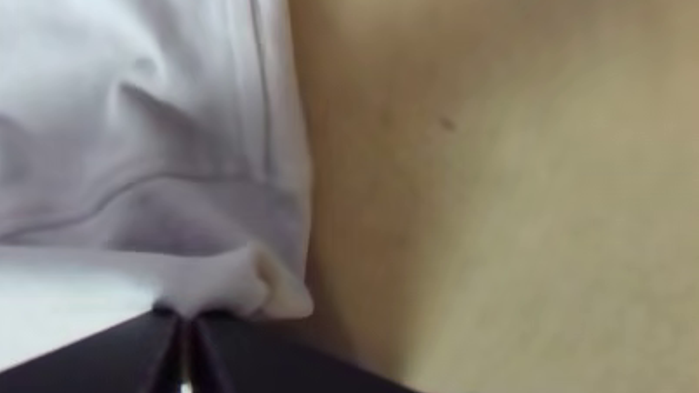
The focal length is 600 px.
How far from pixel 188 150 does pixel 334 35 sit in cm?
4.4

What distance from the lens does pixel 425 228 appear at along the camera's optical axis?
154mm

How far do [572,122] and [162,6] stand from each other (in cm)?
10.4

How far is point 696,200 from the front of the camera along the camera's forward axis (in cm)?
15.1

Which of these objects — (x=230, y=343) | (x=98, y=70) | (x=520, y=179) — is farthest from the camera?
(x=520, y=179)

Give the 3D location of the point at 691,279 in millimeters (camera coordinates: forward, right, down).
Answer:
(159, 106, 25)

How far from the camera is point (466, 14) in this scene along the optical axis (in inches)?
5.36

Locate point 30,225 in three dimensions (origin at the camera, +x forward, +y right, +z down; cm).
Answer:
(13.6, -8.0, 0.8)

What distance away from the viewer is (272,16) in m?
0.127

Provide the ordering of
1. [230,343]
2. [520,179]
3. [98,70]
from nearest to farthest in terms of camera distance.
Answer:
[230,343] < [98,70] < [520,179]

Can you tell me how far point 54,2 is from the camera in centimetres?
12.4

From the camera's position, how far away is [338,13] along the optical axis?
136mm

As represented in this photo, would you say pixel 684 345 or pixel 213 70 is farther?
pixel 684 345

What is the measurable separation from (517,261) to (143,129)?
10.2cm

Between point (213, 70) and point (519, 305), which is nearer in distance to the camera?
point (213, 70)

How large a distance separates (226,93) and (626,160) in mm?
105

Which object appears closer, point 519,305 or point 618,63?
point 618,63

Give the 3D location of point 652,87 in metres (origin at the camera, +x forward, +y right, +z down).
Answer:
(0.141, 0.082, -0.026)

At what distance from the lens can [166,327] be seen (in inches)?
3.42

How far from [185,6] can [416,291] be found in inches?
3.70

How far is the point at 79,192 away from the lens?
0.134 metres

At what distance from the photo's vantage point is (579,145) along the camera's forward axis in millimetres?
147

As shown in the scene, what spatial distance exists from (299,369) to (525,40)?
0.336 ft
